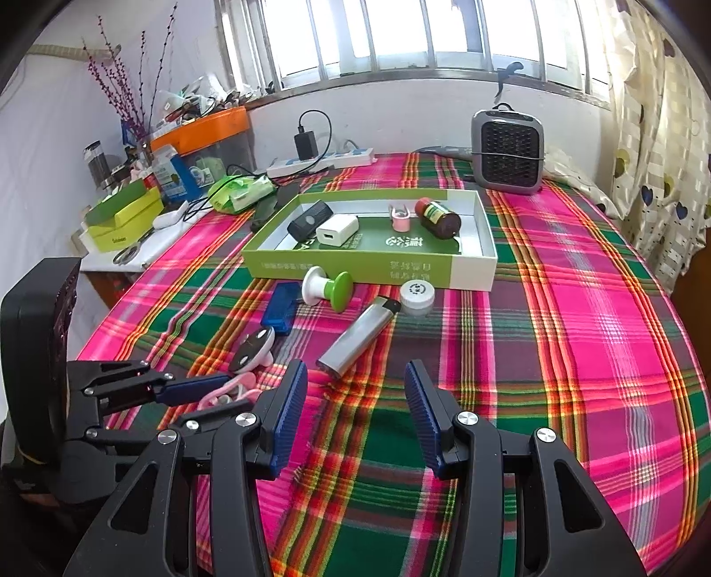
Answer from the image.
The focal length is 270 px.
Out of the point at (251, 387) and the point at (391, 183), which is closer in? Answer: the point at (251, 387)
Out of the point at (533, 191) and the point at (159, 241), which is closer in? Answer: the point at (533, 191)
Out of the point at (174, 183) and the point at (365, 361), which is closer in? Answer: the point at (365, 361)
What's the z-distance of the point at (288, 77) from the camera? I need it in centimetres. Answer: roughly 63.6 cm
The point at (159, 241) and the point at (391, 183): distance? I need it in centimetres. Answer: roughly 47.0 cm
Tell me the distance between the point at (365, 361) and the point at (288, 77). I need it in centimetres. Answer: roughly 89.4 cm
